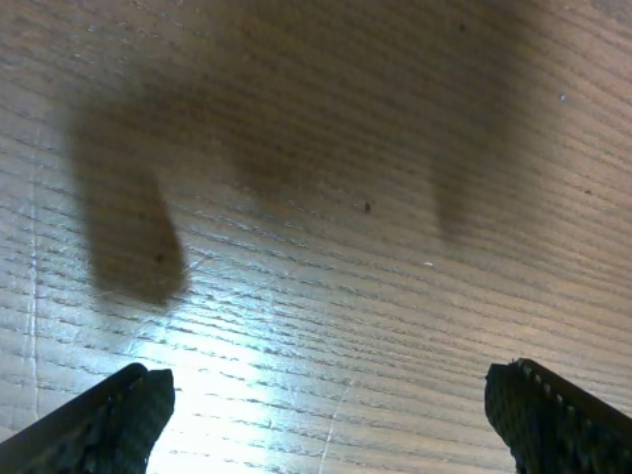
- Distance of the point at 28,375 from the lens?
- Maybe 11.2 centimetres.
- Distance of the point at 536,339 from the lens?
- Maybe 14.5 centimetres.
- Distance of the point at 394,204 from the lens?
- Maybe 12.0 centimetres.
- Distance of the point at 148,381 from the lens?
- Maybe 9.1 centimetres.
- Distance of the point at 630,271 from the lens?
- Maybe 14.6 centimetres.
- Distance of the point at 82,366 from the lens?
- Maybe 11.4 centimetres.
